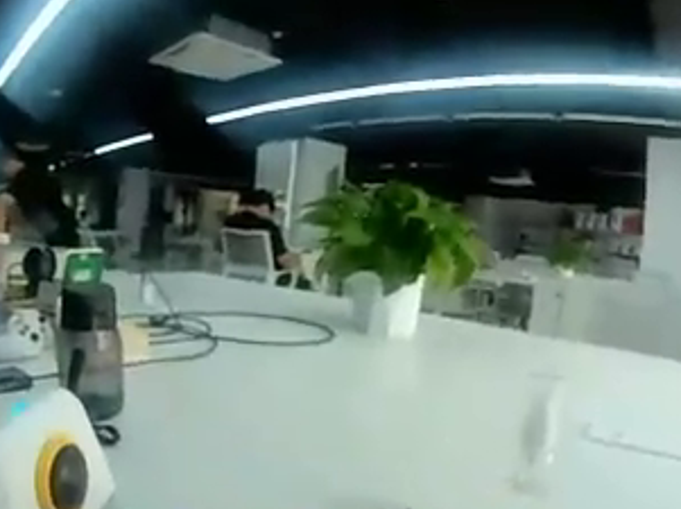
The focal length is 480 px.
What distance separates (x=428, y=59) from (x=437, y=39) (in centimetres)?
31.9

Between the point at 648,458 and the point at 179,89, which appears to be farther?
the point at 179,89

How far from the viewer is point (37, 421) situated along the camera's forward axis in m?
0.116

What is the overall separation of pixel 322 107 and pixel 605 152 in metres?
3.148

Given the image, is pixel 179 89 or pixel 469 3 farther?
pixel 179 89

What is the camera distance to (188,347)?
2.551 ft

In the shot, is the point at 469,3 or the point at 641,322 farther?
the point at 469,3

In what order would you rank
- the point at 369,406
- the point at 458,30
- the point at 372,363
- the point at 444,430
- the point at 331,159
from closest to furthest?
the point at 444,430
the point at 369,406
the point at 372,363
the point at 458,30
the point at 331,159

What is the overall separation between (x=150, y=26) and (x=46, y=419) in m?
4.133

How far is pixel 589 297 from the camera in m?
1.158

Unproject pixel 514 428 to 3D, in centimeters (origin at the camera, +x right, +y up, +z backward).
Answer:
(19.9, -19.8, -50.0)

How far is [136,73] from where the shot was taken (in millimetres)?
4180

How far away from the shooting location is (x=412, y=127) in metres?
5.229

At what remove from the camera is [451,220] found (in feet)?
3.018

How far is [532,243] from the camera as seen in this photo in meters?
5.066

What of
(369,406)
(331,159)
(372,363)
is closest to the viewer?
(369,406)

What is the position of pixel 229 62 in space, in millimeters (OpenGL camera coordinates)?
(-994, 1712, -3953)

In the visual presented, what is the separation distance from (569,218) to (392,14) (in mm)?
3073

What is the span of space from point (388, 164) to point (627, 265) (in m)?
2.966

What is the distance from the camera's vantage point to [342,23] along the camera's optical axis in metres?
3.433

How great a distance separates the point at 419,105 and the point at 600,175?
2.177 meters

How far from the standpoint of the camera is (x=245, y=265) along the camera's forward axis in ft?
11.503

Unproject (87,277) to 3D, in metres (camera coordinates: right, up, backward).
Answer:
(-0.415, -0.028, -0.710)
